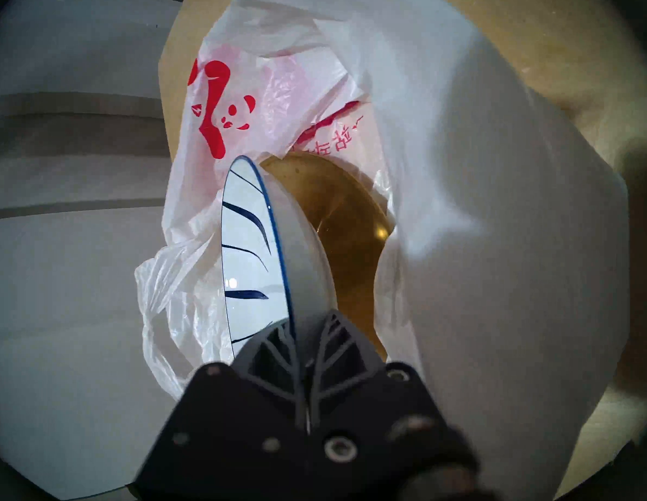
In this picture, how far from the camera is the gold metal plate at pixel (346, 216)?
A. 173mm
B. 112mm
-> A.
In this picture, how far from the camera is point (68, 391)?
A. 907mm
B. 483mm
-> A.
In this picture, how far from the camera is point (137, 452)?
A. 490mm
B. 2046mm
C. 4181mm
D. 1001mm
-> D.
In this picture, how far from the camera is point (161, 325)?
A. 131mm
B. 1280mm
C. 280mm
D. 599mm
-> C.
